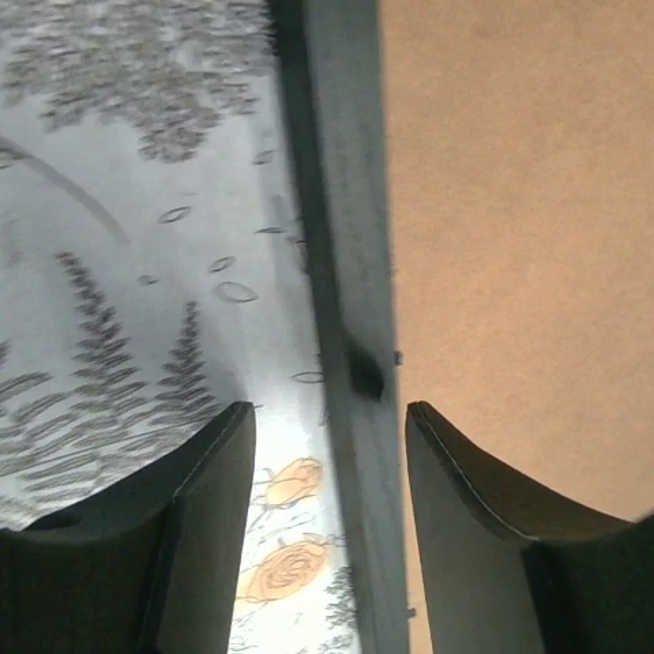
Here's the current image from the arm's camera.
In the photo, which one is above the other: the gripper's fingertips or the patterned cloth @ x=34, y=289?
The patterned cloth @ x=34, y=289

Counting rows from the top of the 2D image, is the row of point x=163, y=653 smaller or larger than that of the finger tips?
Larger

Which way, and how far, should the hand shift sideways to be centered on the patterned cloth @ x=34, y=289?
Left 5.6 cm

